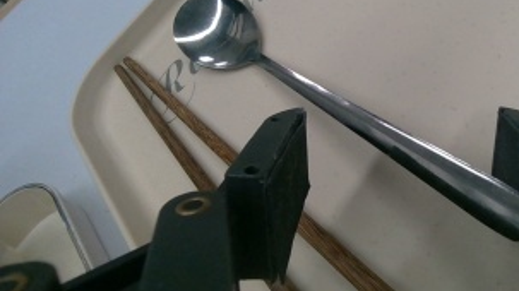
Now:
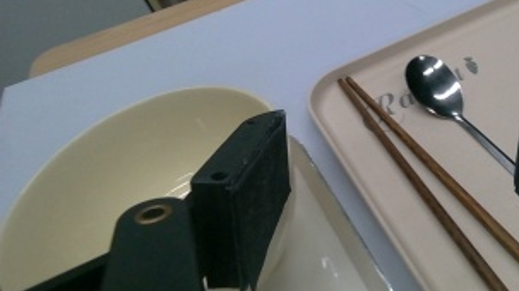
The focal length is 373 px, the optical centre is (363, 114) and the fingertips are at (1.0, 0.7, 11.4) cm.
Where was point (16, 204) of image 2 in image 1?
out of view
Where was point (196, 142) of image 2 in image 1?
out of view
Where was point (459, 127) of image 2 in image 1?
[261, 73]
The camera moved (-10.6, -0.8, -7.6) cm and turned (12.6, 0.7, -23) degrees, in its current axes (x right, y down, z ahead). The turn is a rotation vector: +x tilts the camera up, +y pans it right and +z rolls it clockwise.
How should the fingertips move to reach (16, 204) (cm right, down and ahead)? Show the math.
Match in image 1: out of view, so can't triangulate
Estimated depth: about 15.5 cm
Right of the camera: about -14.6 cm
Down from the camera: about 3.8 cm
Offset = (right, down, depth) - fingertips = (-14.6, 3.8, 15.5) - (1.0, 0.7, 11.4) = (-15.6, 3.1, 4.1) cm
Between the fingers? no
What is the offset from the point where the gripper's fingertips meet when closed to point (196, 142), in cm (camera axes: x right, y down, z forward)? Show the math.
Match in image 1: out of view, so can't triangulate
Estimated depth: about 20.8 cm
Right of the camera = (x - centre x) * depth / focal length = (196 - 363) * 20.8 / 373 = -9.3 cm
Down from the camera = (y - centre y) * depth / focal length = (142 - 114) * 20.8 / 373 = 1.6 cm
Offset = (right, down, depth) - fingertips = (-9.3, 1.6, 20.8) - (1.0, 0.7, 11.4) = (-10.3, 0.9, 9.4) cm
Between the fingers? no
